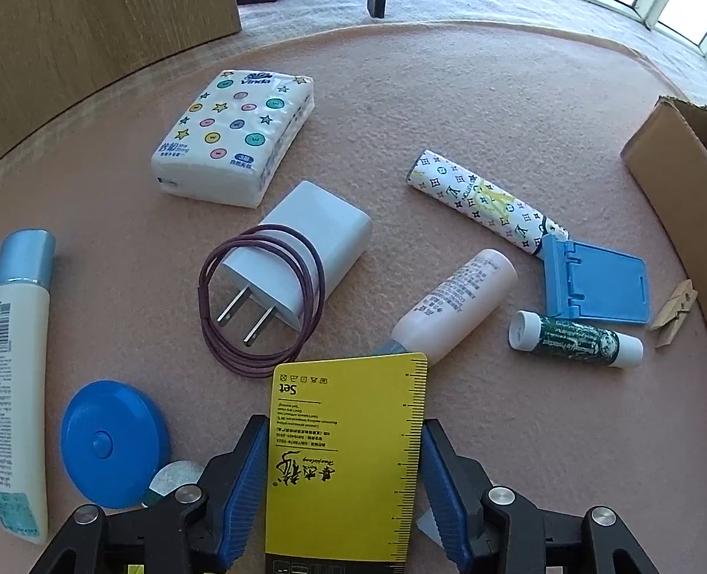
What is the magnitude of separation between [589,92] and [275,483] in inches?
13.85

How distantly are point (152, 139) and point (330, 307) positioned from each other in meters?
0.150

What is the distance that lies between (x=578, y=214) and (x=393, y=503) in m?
0.171

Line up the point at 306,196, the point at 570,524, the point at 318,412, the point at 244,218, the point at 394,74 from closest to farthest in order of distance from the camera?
the point at 570,524, the point at 318,412, the point at 306,196, the point at 244,218, the point at 394,74

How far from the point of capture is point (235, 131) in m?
0.139

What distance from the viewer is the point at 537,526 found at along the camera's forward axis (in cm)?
5.9

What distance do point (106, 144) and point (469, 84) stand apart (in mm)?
237

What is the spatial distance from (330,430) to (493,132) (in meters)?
0.183

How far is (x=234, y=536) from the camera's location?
6.5cm

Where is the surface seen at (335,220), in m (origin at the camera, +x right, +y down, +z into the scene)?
(-0.006, -0.024, 0.128)

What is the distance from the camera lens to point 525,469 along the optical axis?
0.384ft

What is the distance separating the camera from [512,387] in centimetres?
13.0

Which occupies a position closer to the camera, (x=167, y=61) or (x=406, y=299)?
(x=406, y=299)

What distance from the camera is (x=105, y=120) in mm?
187

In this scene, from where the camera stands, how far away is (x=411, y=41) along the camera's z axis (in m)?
0.226

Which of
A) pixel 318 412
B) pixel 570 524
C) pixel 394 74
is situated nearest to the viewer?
pixel 570 524

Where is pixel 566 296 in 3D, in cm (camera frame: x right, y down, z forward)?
(9.4, 0.2, 14.0)

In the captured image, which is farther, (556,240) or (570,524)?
(556,240)

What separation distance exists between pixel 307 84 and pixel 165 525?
0.605 feet

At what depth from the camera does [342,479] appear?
10.2 cm

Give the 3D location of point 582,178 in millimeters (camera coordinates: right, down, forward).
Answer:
(139, -70, 181)

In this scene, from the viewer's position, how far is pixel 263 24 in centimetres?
23.6

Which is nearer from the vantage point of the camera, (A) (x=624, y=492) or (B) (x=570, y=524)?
(B) (x=570, y=524)
